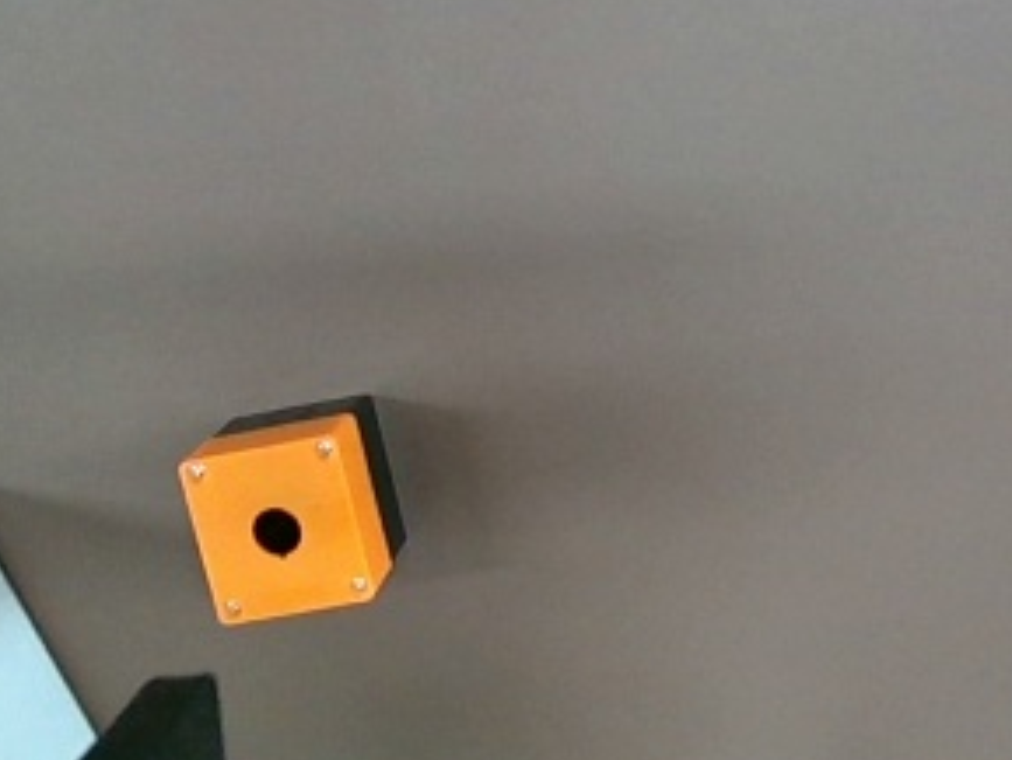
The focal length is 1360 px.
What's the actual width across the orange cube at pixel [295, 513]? Approximately 0.086 meters.
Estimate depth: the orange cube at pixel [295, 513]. It's roughly 0.592 meters from the lens.
